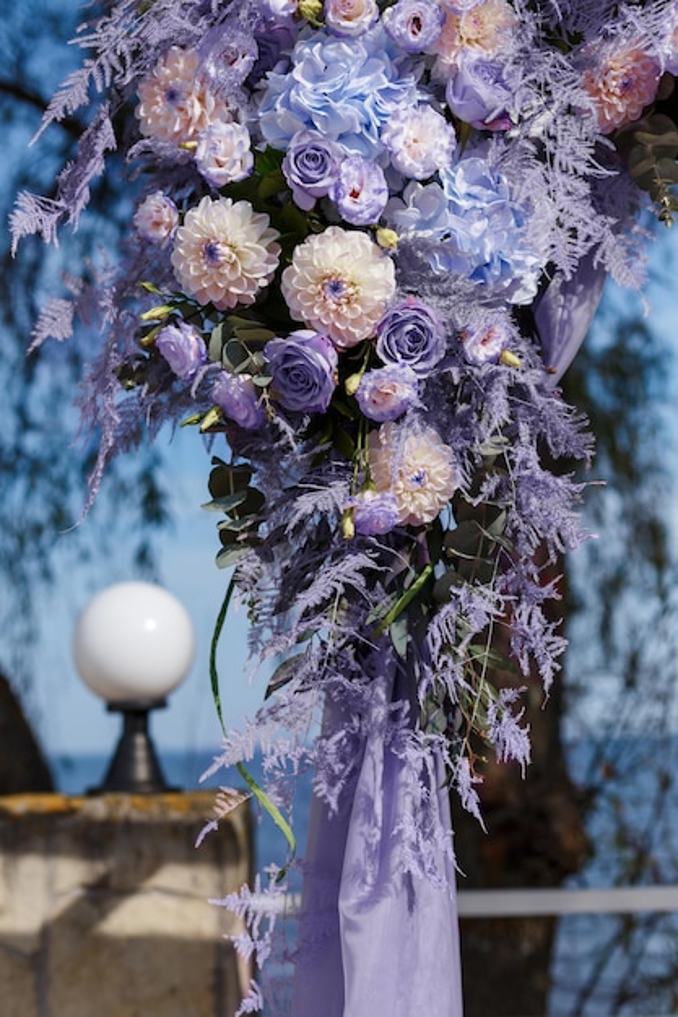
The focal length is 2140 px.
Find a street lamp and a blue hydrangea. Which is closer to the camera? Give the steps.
Street lamp: at (134, 671), depth ≈ 385.7 cm
Blue hydrangea: at (337, 91), depth ≈ 241.6 cm
Compare the depths: 241.6 < 385.7
Closer: blue hydrangea
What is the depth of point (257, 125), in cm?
250.9
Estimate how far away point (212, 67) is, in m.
2.478
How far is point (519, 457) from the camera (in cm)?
244.6
